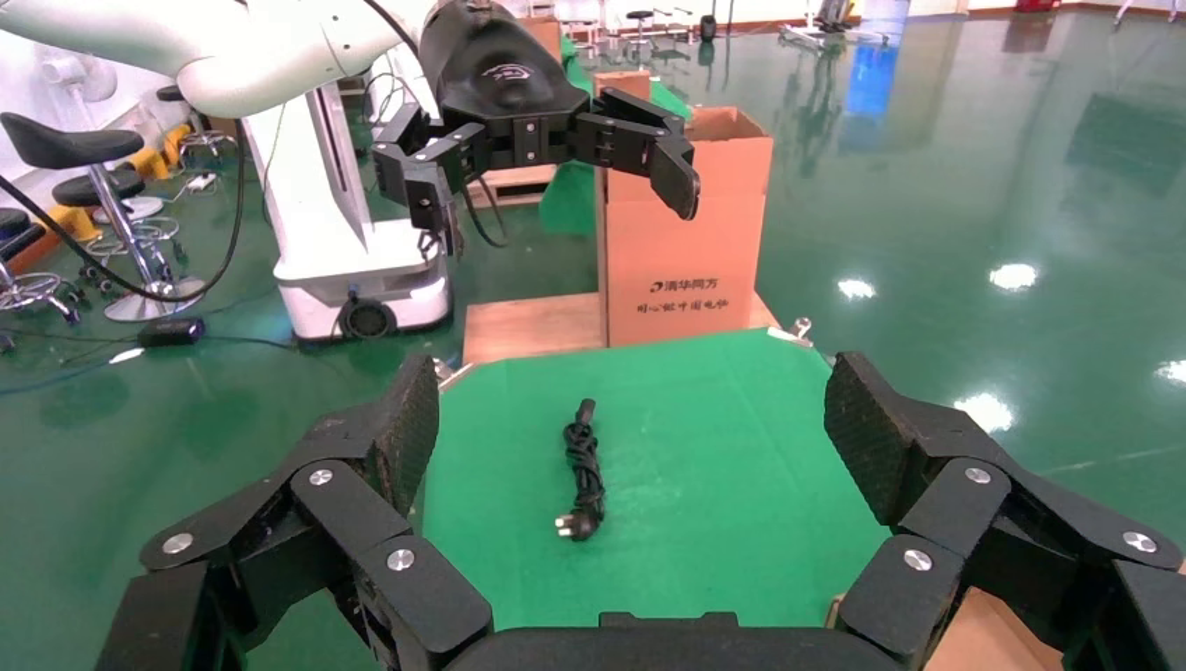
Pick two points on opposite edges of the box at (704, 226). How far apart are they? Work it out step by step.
Physical span ≈ 22.0 cm
Edges: (604, 228), (762, 225)
Span in the image = √((762 - 604)² + (228 - 225)²) = 158 px
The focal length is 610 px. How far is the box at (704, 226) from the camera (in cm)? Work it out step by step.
Distance from the camera = focal length × physical span / span in the image = 610 × 22.0 / 158 = 84.9 cm
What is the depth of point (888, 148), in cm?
188.0
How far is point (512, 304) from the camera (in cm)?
112.4
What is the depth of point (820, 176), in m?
1.686
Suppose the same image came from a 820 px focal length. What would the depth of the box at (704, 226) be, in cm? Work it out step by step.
Distance from the camera = focal length × physical span / span in the image = 820 × 22.0 / 158 = 114.2 cm
